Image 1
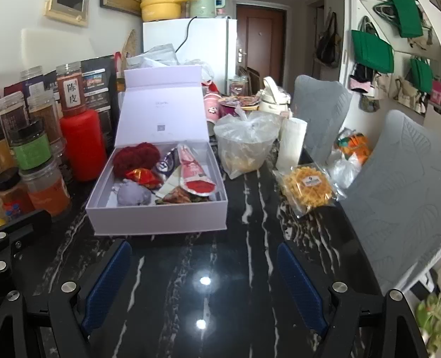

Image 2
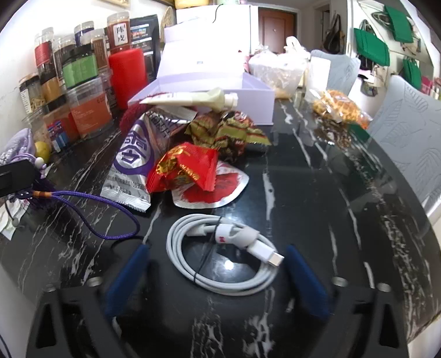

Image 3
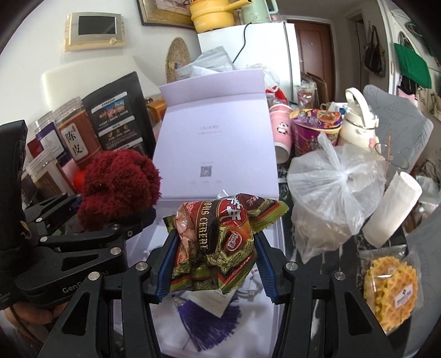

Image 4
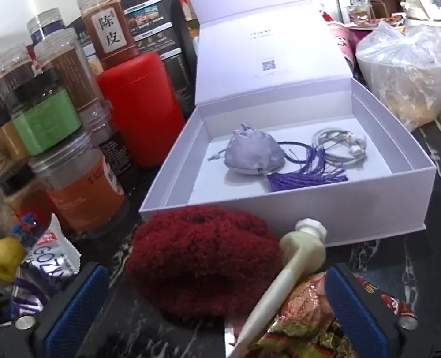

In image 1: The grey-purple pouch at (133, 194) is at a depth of 362 mm.
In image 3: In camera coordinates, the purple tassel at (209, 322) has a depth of 162 mm.
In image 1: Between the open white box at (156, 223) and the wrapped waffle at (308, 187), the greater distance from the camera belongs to the wrapped waffle.
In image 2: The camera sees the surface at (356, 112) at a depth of 257 mm.
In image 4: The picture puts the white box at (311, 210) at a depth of 174 mm.
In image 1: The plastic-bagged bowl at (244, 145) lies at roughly 442 mm from the camera.
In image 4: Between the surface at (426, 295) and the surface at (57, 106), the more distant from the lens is the surface at (57, 106).
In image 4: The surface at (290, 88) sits 336 mm from the camera.
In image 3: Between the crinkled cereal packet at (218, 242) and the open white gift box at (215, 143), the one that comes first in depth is the crinkled cereal packet.
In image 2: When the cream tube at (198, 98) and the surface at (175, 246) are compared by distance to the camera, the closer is the surface at (175, 246).
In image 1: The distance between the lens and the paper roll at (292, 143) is 463 mm.
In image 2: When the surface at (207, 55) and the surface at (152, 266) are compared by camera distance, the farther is the surface at (207, 55).
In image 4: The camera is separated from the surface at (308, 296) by 116 mm.
